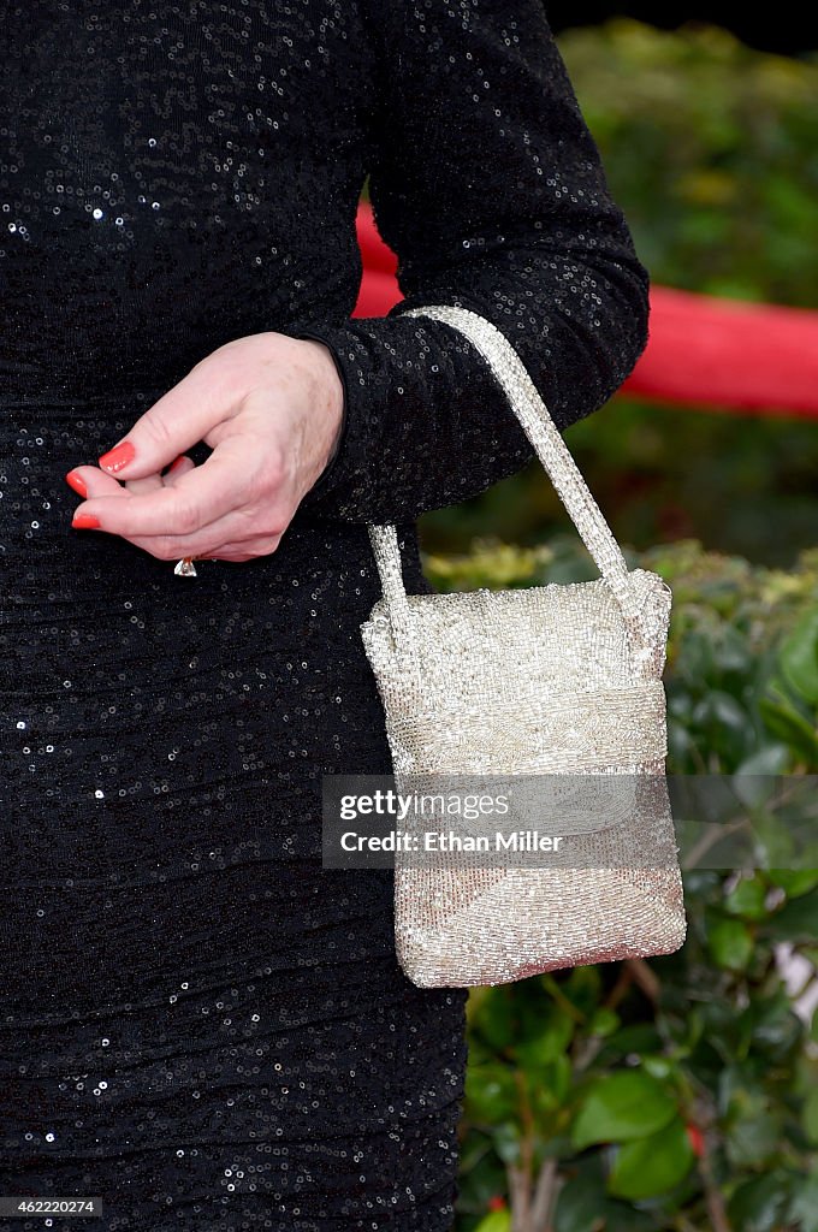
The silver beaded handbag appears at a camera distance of 95.3 cm.
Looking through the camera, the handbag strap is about 95.5 cm away.
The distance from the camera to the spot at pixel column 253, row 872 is 92.4 cm.
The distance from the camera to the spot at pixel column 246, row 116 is 89.2 cm.
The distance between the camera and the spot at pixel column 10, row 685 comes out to 89.4 cm.
